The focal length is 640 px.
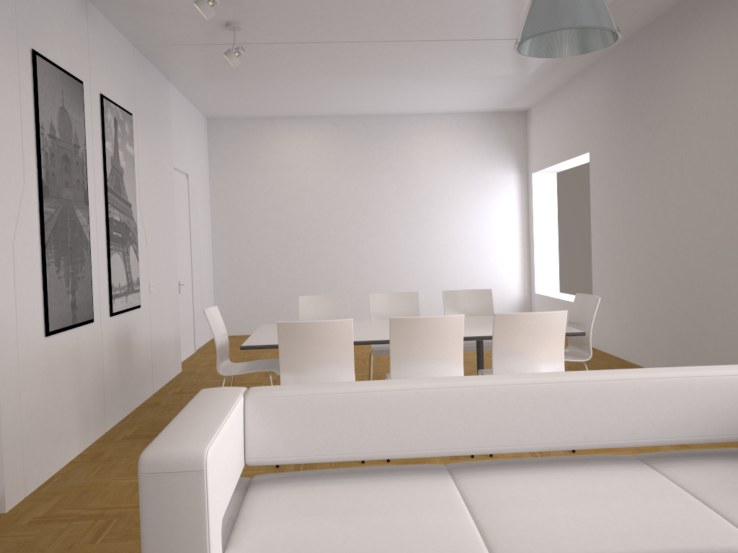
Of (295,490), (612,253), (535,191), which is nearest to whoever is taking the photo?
(295,490)

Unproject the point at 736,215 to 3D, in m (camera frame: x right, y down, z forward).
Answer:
(2.93, -0.38, 5.08)

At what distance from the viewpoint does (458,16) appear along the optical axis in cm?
548

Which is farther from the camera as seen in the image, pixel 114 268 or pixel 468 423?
pixel 114 268

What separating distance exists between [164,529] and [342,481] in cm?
79

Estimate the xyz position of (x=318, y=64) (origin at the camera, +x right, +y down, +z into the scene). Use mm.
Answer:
(-540, -2114, 6791)

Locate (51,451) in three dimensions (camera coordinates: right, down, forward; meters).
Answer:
(-1.99, 1.18, 4.01)

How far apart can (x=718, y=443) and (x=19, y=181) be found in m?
4.66

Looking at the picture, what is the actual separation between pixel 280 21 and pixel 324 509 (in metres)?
4.50

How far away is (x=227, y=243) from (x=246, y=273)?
587mm

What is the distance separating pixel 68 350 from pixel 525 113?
8277mm

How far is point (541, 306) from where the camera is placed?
10040mm

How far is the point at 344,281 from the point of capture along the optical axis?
34.1 feet

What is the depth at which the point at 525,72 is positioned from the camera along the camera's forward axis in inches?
291

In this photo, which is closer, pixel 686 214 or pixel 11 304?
pixel 11 304

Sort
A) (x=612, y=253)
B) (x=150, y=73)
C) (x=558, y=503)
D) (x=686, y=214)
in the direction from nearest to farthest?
(x=558, y=503)
(x=686, y=214)
(x=150, y=73)
(x=612, y=253)

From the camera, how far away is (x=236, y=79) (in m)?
7.28

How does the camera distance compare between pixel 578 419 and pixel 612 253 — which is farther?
pixel 612 253

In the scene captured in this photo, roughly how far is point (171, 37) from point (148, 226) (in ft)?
5.88

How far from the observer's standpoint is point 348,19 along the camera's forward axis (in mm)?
5467

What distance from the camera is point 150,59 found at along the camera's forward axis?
6420 millimetres

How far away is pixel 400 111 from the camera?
1016cm

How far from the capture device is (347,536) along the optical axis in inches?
73.9
